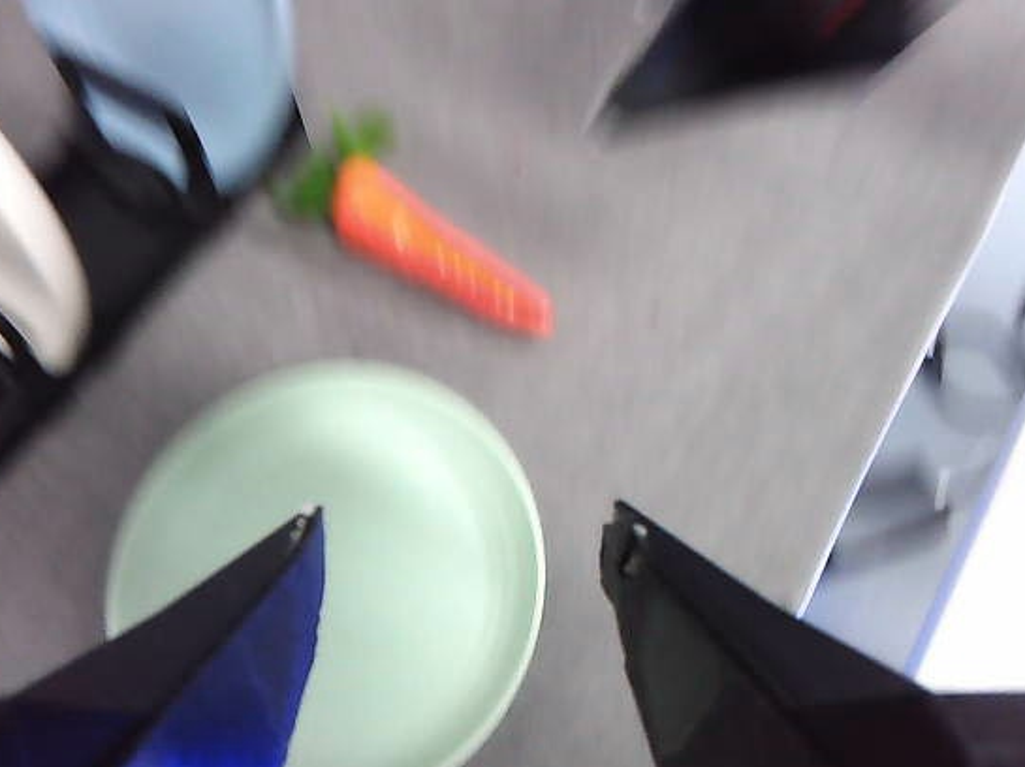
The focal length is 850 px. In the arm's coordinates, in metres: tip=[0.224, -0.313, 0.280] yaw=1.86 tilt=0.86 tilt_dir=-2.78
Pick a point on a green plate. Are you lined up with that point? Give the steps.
Green plate: at (362, 549)
Going straight down, the gripper lands at: (531, 740)
Error right in the image ≈ -0.076 m
Error up in the image ≈ 0.082 m
Image right, in the arm's axes = (cos(yaw), sin(yaw)) = (cos(1.86), sin(1.86)) = (-0.285, 0.958)
Image up, in the arm's axes = (-sin(yaw), cos(yaw)) = (-0.958, -0.285)
Move = error right × image right + error up × image up = -0.076 × (-0.285, 0.958) + 0.082 × (-0.958, -0.285) = (-0.057, -0.096) m
New position = tip + move = (0.224, -0.313) + (-0.057, -0.096) = (0.167, -0.409) m
Distance to move = √((-0.057)² + (-0.096)²) = 0.112 m
Lined up (within 0.02 m)? 0.112 ≥ 0.02, so no
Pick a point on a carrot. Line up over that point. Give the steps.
Carrot: at (437, 254)
Going straight down, the gripper lands at: (531, 740)
Error right in the image ≈ -0.038 m
Error up in the image ≈ 0.226 m
Image right, in the arm's axes = (cos(yaw), sin(yaw)) = (cos(1.86), sin(1.86)) = (-0.285, 0.958)
Image up, in the arm's axes = (-sin(yaw), cos(yaw)) = (-0.958, -0.285)
Move = error right × image right + error up × image up = -0.038 × (-0.285, 0.958) + 0.226 × (-0.958, -0.285) = (-0.206, -0.101) m
New position = tip + move = (0.224, -0.313) + (-0.206, -0.101) = (0.018, -0.414) m
Distance to move = √((-0.206)² + (-0.101)²) = 0.229 m
Lined up before moving (within 0.02 m)? 0.229 ≥ 0.02, so no
